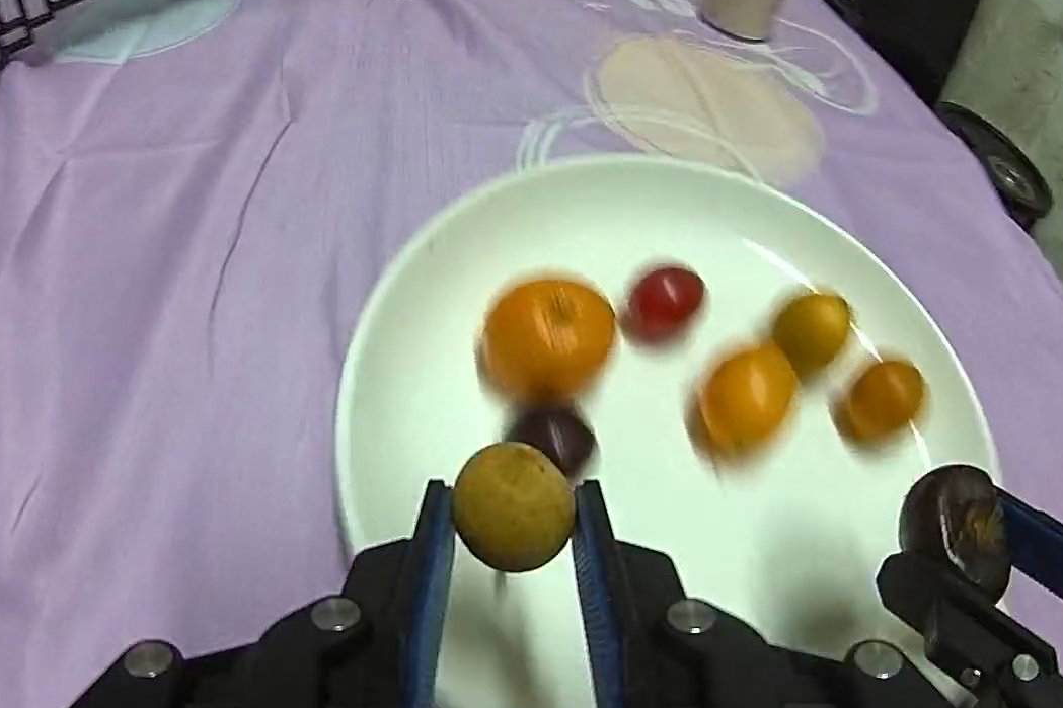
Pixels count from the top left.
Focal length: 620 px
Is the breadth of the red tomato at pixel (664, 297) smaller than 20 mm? no
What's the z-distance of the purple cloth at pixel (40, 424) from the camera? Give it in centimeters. The purple cloth at pixel (40, 424) sits about 18.5 cm away.
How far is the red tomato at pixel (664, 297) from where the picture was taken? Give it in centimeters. The depth is 22.5 cm.
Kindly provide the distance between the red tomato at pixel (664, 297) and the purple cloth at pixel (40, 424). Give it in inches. I get 9.5 in.
